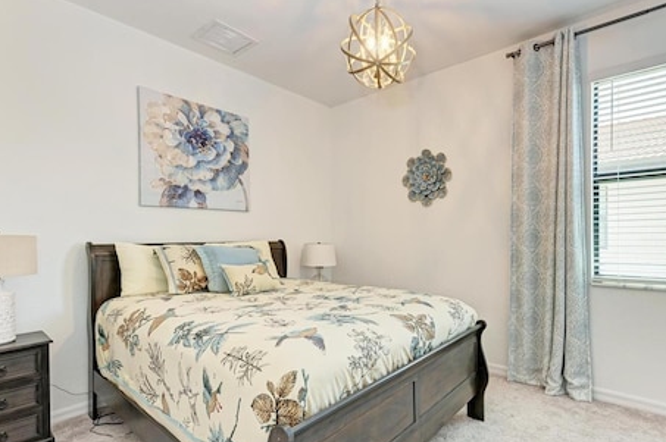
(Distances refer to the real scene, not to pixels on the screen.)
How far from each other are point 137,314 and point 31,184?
47.9 inches

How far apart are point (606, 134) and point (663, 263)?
101 cm

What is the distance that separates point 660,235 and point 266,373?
2732 mm

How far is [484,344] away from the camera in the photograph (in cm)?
317

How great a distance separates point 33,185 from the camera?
8.55ft

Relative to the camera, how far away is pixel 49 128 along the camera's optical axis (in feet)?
8.82

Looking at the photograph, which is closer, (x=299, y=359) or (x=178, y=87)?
(x=299, y=359)

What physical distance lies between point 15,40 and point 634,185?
4.27m

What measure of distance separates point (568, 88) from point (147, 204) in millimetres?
3359

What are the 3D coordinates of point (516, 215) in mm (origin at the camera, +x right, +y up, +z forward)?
(1529, 44, 2854)

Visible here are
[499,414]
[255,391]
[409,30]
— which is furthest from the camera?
[499,414]

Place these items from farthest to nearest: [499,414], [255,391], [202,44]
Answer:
1. [202,44]
2. [499,414]
3. [255,391]

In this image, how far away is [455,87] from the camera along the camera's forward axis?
3.41 meters

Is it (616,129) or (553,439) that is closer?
(553,439)

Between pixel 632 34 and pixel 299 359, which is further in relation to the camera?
pixel 632 34

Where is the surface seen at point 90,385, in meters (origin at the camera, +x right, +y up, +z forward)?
(-1.65, -1.15, 2.68)

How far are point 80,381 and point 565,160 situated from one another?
3.81 metres

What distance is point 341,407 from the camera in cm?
130

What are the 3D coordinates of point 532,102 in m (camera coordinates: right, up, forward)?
(1.64, 0.96, 2.83)

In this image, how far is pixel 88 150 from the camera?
284 centimetres

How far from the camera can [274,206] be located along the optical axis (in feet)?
13.0

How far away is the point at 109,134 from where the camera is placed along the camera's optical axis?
2921 millimetres

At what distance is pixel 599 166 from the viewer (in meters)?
2.57
